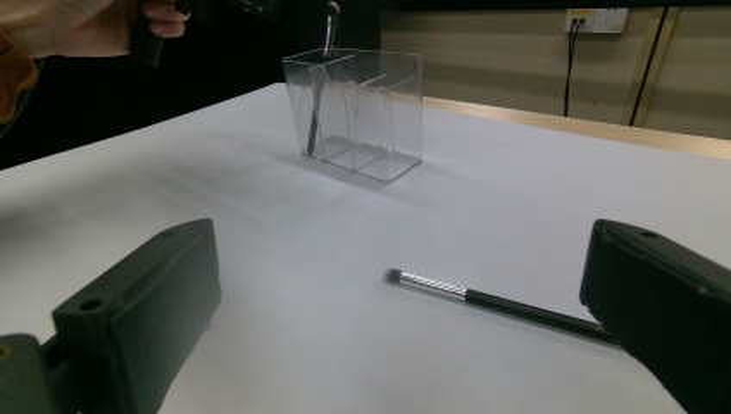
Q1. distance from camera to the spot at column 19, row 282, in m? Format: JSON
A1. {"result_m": 0.268}

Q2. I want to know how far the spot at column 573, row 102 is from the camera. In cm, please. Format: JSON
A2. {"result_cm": 136.0}

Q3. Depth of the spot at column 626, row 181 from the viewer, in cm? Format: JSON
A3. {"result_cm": 30.5}

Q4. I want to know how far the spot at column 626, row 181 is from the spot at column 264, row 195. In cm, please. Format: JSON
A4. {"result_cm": 30.9}

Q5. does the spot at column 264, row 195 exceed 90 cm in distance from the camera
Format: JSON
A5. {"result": false}

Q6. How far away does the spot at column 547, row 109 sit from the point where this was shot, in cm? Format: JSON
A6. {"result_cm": 141.7}

